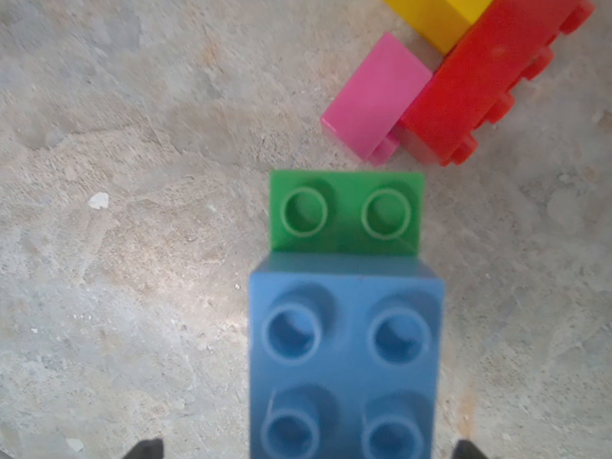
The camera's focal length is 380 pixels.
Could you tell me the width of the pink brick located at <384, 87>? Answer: Something like 1.9cm.
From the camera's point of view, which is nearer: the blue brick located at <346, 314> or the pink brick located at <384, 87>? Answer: The blue brick is in front.
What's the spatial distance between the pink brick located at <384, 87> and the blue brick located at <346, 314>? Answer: I get 8.2cm.
